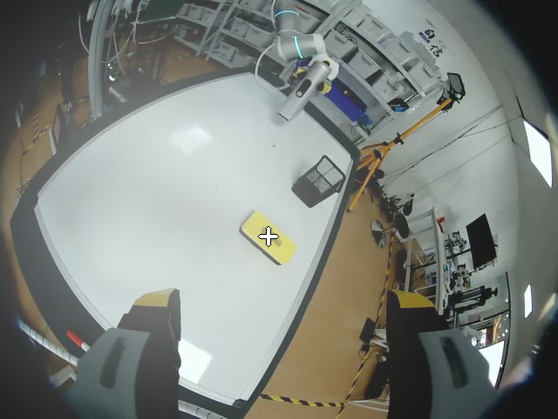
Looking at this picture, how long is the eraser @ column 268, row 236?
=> 113 mm.
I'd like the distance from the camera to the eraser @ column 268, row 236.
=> 336 mm.
